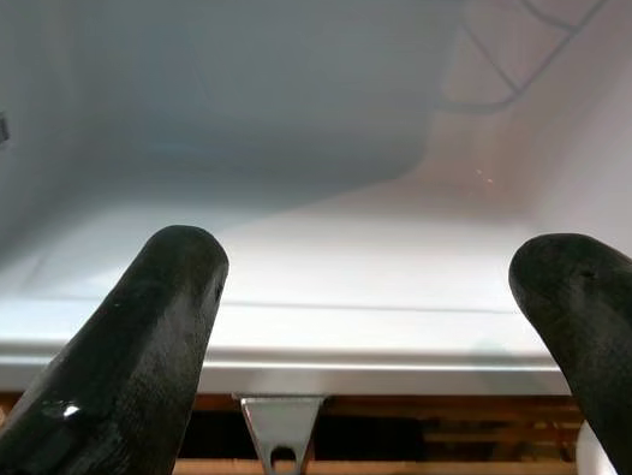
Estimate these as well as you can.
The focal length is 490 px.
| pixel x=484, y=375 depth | 9.1 inches |
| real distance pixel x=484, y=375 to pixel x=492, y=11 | 9.4 inches |
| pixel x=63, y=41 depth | 12.3 inches |
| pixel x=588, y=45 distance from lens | 10.5 inches |
